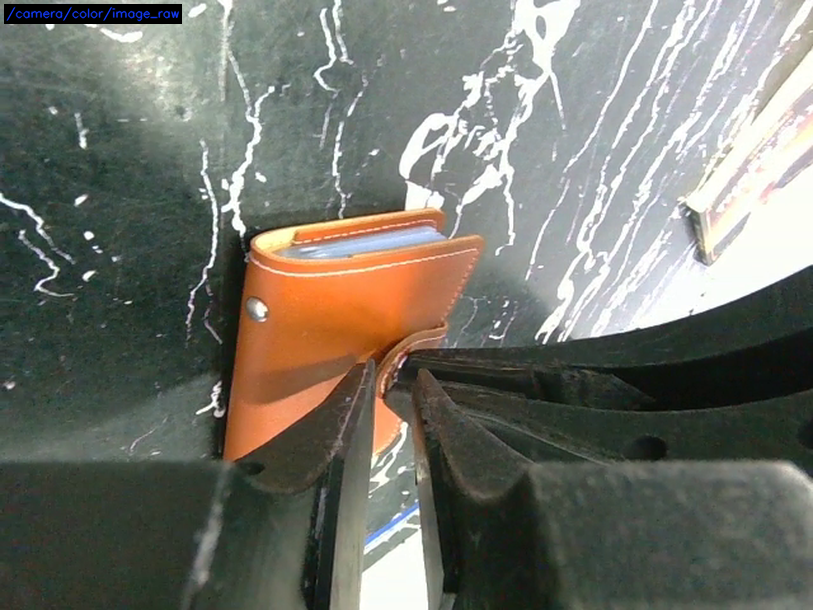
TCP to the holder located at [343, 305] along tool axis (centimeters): 0.5
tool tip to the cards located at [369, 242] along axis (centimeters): 2.2
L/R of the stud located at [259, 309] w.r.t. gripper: left
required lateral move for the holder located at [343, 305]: left
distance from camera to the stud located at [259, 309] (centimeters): 12.2
